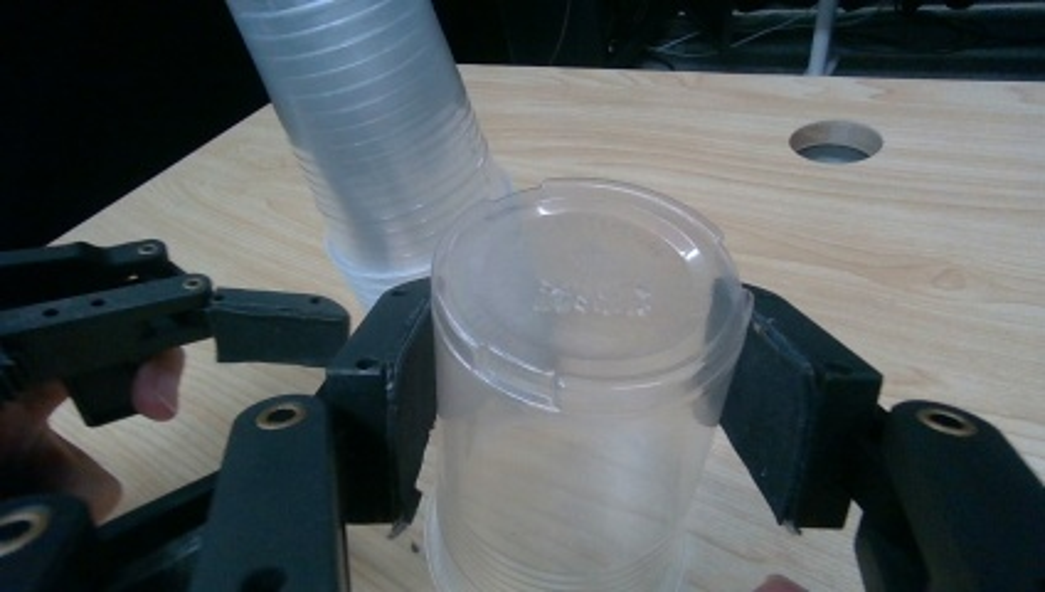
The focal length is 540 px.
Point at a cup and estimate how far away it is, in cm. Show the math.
Pixel: (592, 299)
Endpoints: (437, 384), (726, 390)
Size in pixels = √((726 − 437)² + (390 − 384)²) = 289 px
Actual size ≈ 4.4 cm
Depth = focal length × actual size ÷ size in pixels = 540 × 4.4 ÷ 289 = 8.2 cm
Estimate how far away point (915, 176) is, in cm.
28.7
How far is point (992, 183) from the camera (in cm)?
27.2
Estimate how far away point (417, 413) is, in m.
0.082
